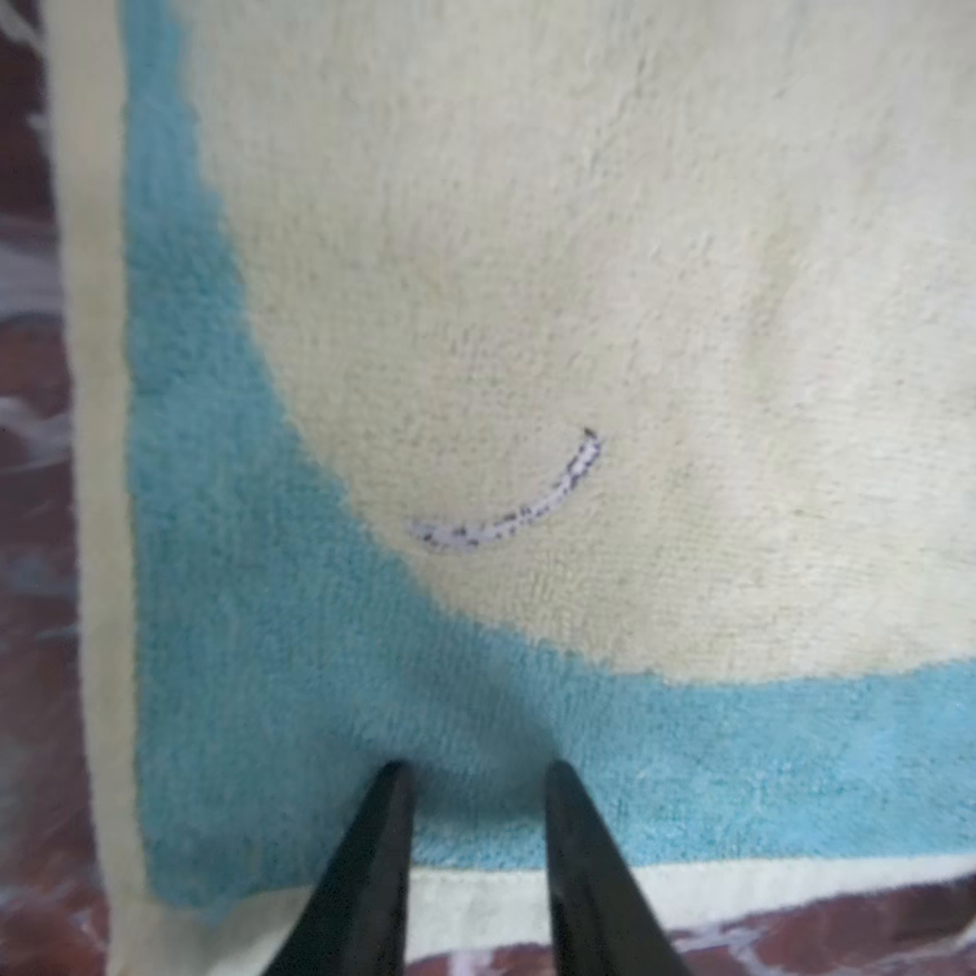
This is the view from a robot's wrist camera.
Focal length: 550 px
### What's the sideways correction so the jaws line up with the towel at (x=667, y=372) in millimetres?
30 millimetres to the right, approximately.

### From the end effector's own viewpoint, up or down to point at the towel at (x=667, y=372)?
Go up to aim at the towel at (x=667, y=372).

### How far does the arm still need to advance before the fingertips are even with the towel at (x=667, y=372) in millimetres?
About 19 millimetres.

